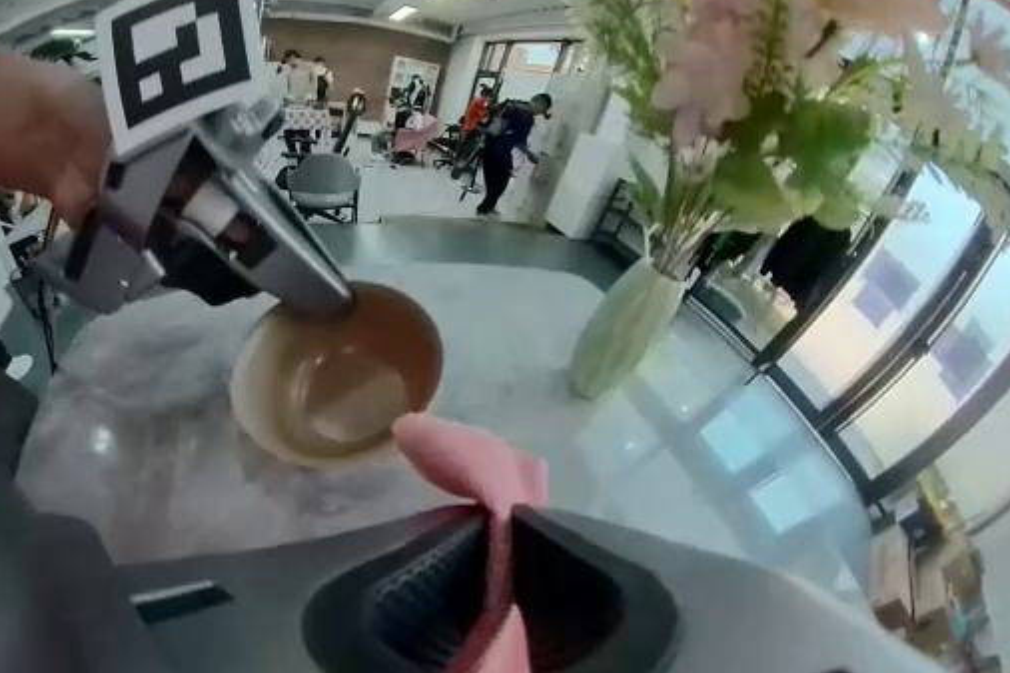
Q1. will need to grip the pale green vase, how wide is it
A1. I'd say 4.7 centimetres.

